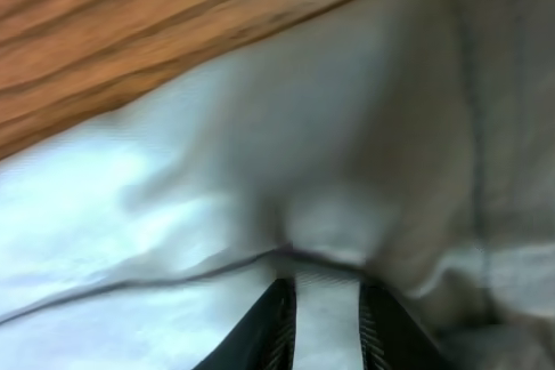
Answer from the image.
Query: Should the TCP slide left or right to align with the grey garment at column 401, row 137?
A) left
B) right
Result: B
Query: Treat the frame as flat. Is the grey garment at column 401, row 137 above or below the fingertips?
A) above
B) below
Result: A
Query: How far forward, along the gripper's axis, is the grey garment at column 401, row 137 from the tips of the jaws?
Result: 0.7 centimetres.
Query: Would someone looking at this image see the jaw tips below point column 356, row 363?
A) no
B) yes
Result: A
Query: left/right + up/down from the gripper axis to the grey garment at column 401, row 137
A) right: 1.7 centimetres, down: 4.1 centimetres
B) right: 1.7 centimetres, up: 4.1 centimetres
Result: B
